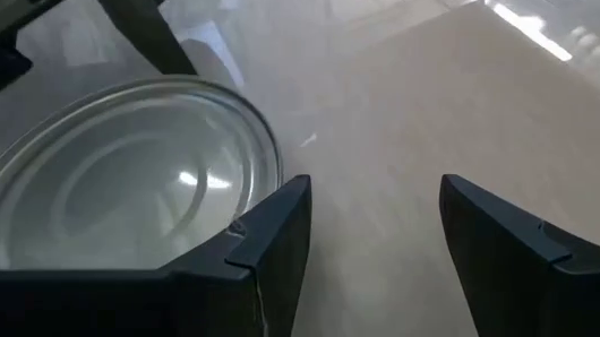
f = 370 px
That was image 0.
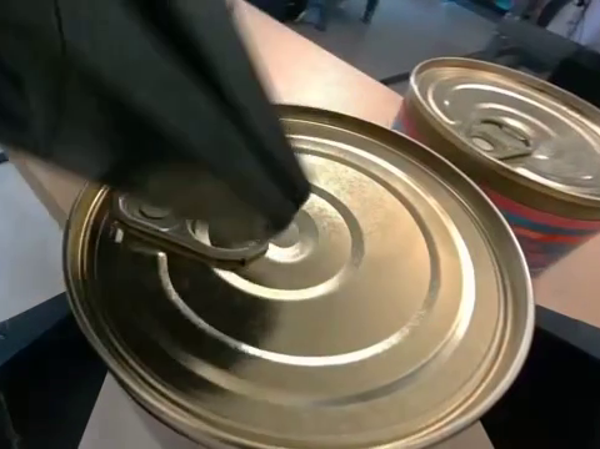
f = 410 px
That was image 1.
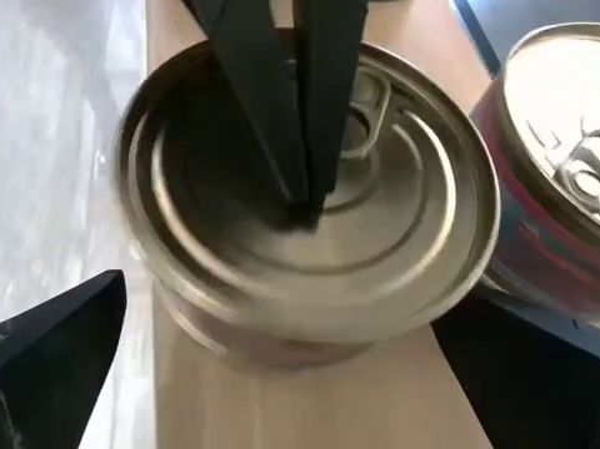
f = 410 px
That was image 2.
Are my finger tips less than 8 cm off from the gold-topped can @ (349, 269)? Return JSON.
{"estimate": true}
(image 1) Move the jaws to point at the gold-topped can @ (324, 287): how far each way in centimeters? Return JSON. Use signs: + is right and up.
{"right_cm": 0.4, "up_cm": 1.7}
